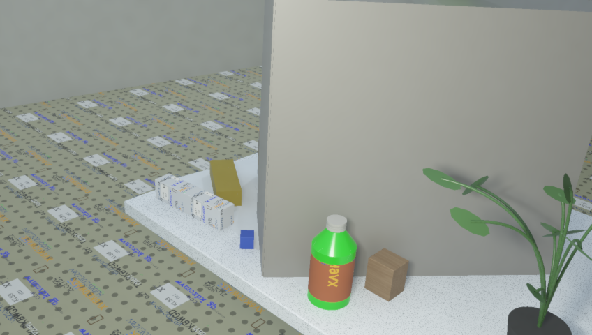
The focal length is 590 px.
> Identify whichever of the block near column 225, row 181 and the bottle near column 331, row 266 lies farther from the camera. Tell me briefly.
The block, I'd say.
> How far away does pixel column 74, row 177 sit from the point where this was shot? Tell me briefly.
Roughly 2696 millimetres.
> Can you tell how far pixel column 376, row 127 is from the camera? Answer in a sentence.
The camera is 868 millimetres from pixel column 376, row 127.
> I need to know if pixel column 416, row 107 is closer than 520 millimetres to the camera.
no
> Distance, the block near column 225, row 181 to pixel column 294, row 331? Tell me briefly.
843 millimetres
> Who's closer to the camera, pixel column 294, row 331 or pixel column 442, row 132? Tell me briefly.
Looks like pixel column 442, row 132.
